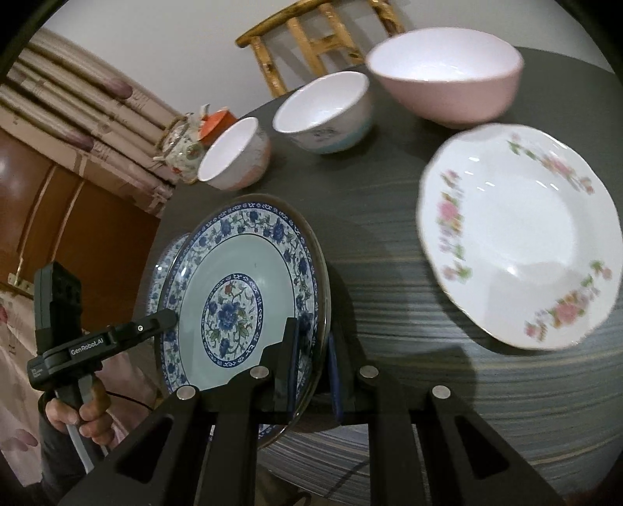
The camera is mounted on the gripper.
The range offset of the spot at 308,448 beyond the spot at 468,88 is 5.1 centimetres.
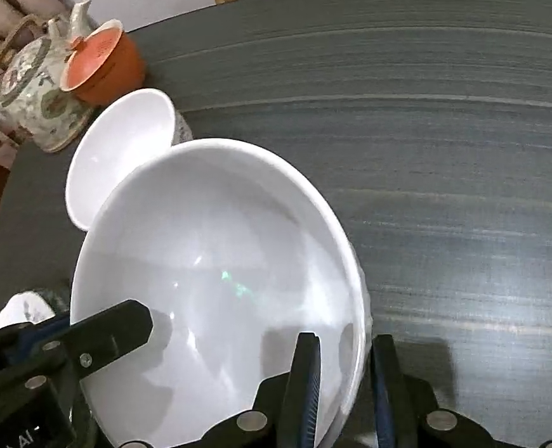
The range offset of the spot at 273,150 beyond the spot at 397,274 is 6.5 centimetres.
